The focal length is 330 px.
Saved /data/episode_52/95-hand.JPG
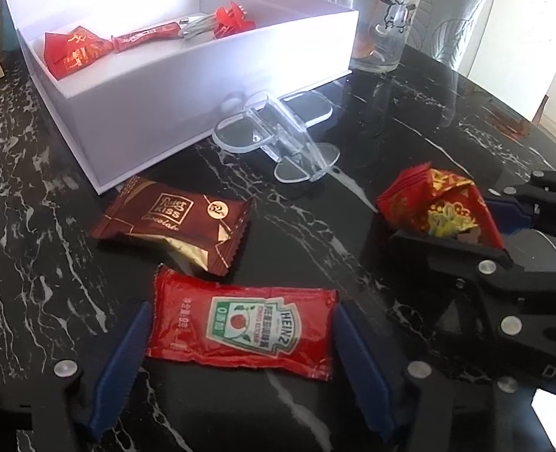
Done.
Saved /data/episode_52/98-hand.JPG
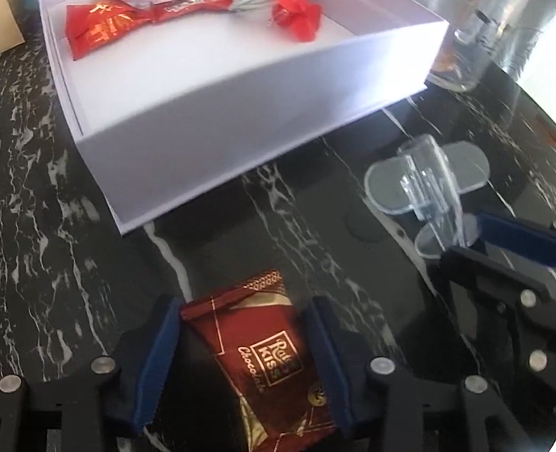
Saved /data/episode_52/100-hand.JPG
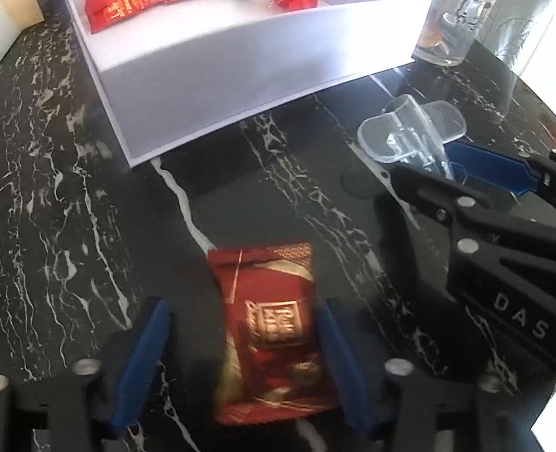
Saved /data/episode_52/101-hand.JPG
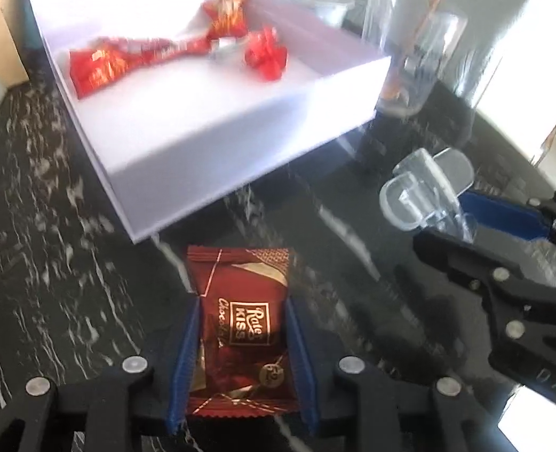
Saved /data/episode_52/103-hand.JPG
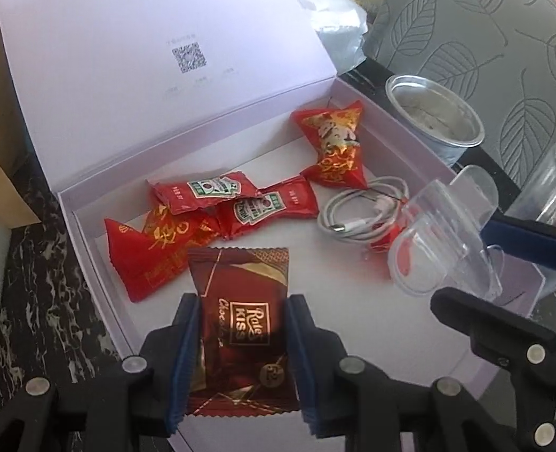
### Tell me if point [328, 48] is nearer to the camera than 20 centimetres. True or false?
false

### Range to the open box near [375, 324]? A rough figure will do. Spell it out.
twenty centimetres

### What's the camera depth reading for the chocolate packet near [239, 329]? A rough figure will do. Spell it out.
eleven centimetres

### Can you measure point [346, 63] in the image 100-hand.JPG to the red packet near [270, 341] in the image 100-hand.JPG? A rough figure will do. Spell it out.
seventeen centimetres

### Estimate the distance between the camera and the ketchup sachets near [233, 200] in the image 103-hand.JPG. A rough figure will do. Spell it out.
twenty-two centimetres

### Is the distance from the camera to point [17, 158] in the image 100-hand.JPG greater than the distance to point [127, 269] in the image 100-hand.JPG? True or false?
true

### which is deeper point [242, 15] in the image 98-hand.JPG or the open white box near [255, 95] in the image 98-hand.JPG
point [242, 15] in the image 98-hand.JPG

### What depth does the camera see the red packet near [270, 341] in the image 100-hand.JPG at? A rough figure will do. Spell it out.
eleven centimetres

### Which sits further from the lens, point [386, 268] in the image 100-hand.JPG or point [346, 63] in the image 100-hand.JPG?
point [346, 63] in the image 100-hand.JPG

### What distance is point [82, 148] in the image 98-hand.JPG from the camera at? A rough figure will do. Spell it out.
nine centimetres

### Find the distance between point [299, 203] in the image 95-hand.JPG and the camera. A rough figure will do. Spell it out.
sixteen centimetres

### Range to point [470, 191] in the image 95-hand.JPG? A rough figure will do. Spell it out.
twelve centimetres

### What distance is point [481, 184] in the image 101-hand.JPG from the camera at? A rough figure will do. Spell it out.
twenty-five centimetres

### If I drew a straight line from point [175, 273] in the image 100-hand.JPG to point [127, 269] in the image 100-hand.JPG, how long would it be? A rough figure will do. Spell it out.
two centimetres

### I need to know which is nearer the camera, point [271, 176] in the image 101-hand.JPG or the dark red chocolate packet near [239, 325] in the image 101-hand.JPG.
the dark red chocolate packet near [239, 325] in the image 101-hand.JPG

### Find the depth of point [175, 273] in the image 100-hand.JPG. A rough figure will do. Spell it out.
thirteen centimetres

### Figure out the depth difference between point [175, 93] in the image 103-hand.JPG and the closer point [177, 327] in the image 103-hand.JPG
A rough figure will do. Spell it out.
nine centimetres

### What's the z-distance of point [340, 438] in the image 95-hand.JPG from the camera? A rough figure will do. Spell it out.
ten centimetres

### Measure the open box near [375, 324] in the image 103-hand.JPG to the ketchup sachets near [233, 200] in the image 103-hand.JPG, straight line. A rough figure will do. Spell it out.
thirteen centimetres

